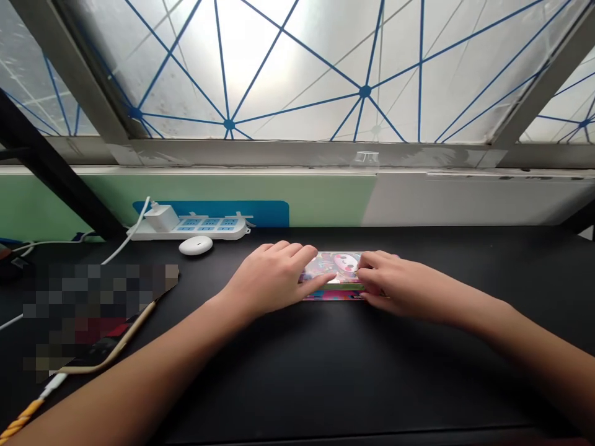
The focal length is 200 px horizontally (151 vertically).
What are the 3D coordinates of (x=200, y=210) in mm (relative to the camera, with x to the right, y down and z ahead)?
(-229, -39, 460)

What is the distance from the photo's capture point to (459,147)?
443mm

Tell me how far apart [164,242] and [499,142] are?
0.79m

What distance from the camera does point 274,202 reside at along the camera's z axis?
45.3cm

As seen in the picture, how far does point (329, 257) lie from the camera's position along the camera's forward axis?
1.107 ft

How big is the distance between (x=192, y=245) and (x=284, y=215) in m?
0.21

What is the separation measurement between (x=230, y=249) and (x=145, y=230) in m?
0.18

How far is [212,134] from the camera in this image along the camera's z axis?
1.318 ft

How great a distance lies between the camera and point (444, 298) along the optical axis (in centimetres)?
19.1

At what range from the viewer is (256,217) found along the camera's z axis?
0.48m

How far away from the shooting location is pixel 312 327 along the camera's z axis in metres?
0.29

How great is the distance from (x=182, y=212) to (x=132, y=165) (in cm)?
16.8

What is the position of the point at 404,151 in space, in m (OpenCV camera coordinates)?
(0.244, -0.216, 0.442)

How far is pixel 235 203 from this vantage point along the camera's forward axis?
0.46 meters

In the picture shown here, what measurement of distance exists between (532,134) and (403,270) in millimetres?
638

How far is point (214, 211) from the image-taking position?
464 millimetres

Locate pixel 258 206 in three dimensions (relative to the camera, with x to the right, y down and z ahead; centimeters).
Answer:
(-9.1, -5.3, 46.0)
